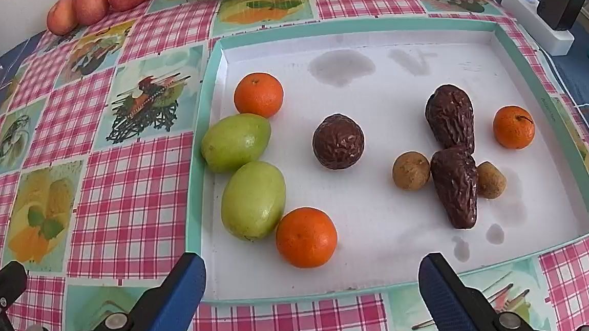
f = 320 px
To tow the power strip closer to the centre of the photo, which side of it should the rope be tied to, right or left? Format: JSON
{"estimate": "left"}
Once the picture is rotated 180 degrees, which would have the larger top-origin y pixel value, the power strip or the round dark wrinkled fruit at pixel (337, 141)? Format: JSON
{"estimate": "the power strip"}
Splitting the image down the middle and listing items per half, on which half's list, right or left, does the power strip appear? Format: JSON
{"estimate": "right"}
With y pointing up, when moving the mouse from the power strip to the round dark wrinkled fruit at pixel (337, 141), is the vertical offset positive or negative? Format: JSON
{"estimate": "negative"}
